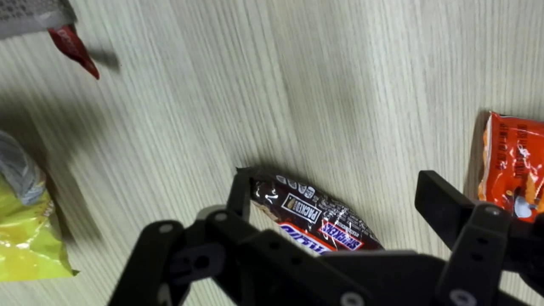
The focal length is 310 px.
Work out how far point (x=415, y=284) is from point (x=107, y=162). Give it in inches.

8.4 inches

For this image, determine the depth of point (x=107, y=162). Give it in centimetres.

22.3 centimetres

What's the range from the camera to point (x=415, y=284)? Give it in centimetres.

8.1 centimetres

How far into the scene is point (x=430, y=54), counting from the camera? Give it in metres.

0.193 metres

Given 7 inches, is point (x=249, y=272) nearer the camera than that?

yes

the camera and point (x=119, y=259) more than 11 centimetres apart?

yes

